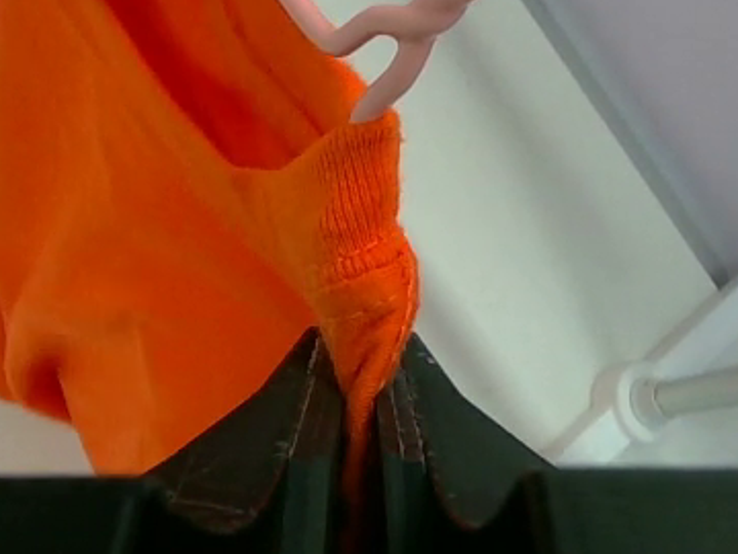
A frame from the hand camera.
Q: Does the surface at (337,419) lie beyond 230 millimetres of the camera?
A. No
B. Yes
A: A.
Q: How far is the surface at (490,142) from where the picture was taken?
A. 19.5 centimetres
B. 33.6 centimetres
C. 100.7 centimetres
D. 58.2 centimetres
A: D.
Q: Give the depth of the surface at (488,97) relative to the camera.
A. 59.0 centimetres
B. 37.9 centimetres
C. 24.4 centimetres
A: A.
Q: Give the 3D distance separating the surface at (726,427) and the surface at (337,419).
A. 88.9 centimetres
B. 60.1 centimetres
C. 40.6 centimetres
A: B.
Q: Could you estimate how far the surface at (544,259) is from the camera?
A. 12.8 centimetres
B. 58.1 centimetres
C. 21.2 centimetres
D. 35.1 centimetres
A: B.
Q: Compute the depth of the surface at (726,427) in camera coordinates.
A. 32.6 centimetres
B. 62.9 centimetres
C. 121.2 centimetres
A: B.
